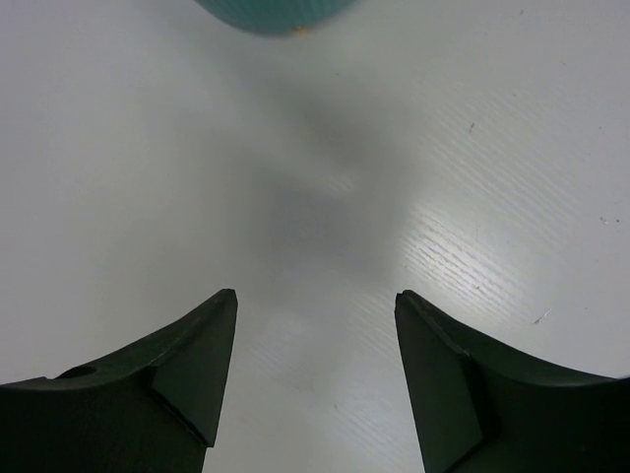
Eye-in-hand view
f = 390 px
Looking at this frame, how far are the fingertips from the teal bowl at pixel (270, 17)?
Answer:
Around 15 cm, I'd say.
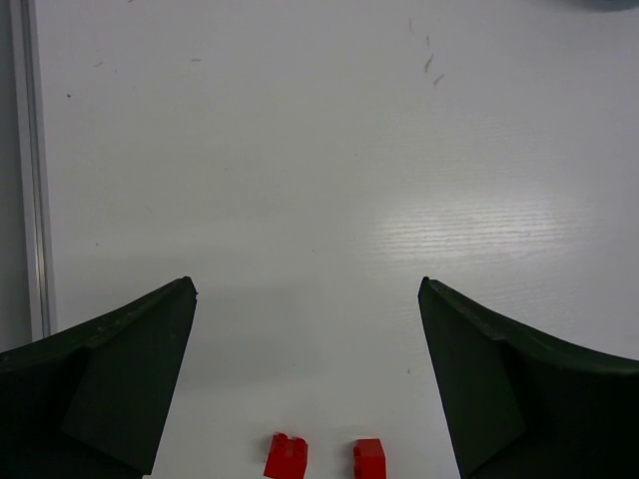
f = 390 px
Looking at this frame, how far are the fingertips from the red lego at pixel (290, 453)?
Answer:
Around 22 cm, I'd say.
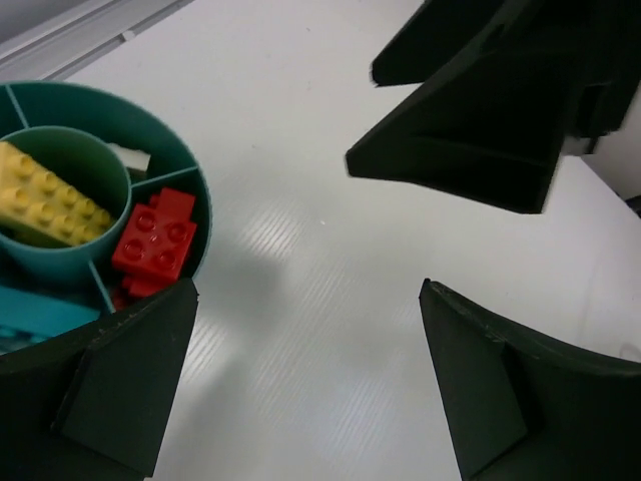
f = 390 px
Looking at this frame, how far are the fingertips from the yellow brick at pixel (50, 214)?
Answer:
Around 13 cm, I'd say.
